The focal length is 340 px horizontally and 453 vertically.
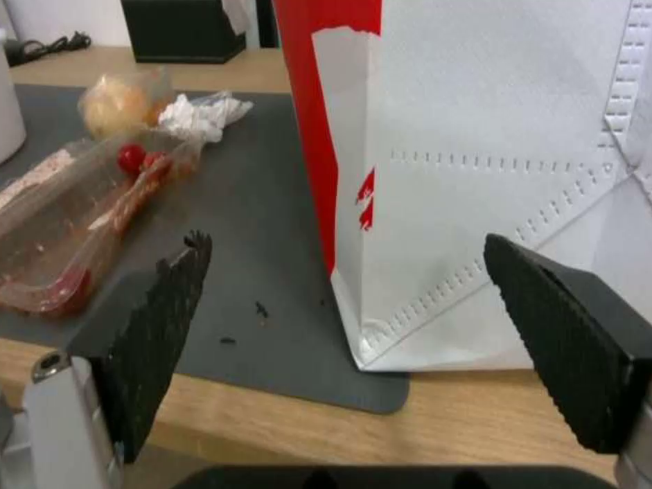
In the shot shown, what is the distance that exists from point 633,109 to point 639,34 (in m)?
0.02

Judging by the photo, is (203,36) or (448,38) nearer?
(448,38)

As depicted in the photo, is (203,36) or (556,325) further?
(203,36)

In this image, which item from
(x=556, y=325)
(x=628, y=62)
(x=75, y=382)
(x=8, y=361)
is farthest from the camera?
(x=8, y=361)

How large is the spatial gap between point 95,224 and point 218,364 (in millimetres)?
168

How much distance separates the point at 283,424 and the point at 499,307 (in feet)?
0.38

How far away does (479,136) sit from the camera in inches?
5.34

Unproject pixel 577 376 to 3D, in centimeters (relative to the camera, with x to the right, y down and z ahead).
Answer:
(6.3, 2.5, 8.4)

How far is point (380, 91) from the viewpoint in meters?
0.14

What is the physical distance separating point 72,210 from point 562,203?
0.36m

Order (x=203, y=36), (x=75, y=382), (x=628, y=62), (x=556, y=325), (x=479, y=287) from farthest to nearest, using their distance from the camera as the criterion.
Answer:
(x=203, y=36), (x=479, y=287), (x=628, y=62), (x=556, y=325), (x=75, y=382)

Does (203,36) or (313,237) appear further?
(203,36)

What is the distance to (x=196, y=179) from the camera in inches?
14.18

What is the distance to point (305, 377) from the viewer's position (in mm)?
193

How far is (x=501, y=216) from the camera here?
0.14 meters

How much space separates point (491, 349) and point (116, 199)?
0.33 meters

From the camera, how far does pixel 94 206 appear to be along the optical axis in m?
0.32

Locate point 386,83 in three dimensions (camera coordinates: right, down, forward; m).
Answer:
(0.025, -0.049, 0.137)

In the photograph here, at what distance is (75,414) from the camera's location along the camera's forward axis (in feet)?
0.21

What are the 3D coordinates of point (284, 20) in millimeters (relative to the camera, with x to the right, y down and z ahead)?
(-22, -89, 178)

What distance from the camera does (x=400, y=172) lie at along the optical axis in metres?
0.15

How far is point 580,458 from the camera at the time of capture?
6.11 inches

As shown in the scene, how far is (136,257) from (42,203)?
0.302 feet
